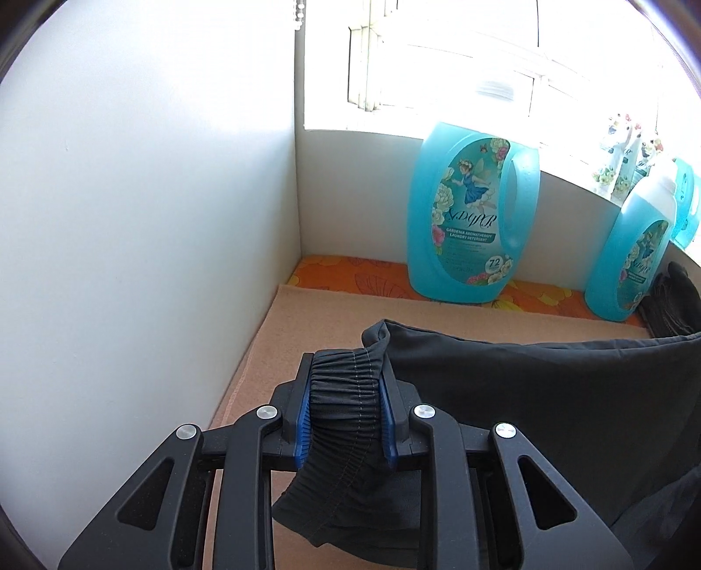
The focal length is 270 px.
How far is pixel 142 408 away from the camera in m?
0.117

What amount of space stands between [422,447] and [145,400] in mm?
156

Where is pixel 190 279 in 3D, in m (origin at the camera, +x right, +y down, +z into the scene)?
(-0.107, -0.008, 0.164)

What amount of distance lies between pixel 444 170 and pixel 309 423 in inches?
10.21

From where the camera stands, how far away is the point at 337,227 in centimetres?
38.1

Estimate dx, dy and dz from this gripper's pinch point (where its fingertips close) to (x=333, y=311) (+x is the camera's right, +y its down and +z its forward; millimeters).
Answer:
(-14, -12, 174)

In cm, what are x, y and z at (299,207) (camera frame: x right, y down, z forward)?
(-6.8, -12.1, 37.3)

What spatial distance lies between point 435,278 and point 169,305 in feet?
0.934

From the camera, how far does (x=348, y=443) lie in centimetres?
8.0

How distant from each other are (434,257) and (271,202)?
197 millimetres

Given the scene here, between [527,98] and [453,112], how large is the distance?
38.91 inches

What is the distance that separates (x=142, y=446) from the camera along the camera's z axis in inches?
4.37

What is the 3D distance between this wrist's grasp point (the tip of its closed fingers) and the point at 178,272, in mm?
120

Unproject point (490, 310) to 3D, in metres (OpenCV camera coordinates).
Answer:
(0.186, 0.024, 0.312)

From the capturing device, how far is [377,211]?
352 mm

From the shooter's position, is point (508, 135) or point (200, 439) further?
point (508, 135)

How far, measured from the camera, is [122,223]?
9.7cm

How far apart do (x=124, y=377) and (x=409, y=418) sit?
0.475 feet

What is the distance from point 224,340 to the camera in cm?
21.9

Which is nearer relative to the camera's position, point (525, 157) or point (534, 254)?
point (525, 157)

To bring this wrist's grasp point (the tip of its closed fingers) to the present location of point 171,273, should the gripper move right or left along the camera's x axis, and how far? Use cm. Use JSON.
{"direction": "left", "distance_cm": 10.9}

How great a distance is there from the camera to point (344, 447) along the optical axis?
0.262ft

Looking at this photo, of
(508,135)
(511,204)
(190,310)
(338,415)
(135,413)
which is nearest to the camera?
(338,415)

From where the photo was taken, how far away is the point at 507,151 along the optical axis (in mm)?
214

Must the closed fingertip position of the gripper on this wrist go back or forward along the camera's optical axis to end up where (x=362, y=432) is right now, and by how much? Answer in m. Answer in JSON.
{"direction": "back", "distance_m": 0.050}

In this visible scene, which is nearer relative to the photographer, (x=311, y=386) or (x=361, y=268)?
(x=311, y=386)

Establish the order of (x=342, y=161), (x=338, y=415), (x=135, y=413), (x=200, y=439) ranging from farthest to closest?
(x=342, y=161), (x=135, y=413), (x=338, y=415), (x=200, y=439)
